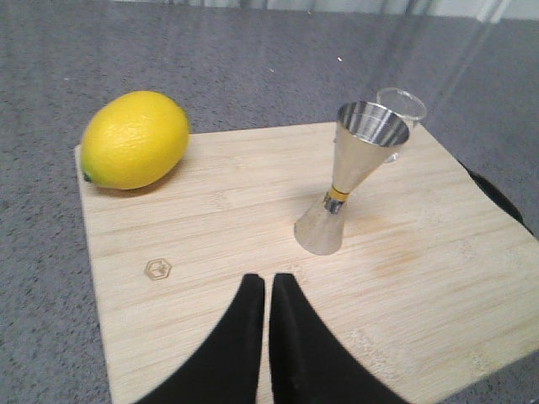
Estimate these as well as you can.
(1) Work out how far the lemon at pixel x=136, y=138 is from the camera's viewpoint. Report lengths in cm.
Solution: The camera is 28.9 centimetres from the lemon at pixel x=136, y=138.
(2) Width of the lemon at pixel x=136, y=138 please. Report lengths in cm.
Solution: About 7.4 centimetres, judging by the image.
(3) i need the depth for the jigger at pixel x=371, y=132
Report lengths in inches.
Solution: It's about 10.8 inches away.
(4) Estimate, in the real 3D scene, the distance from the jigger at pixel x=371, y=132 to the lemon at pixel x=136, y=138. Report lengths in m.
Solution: About 0.161 metres apart.
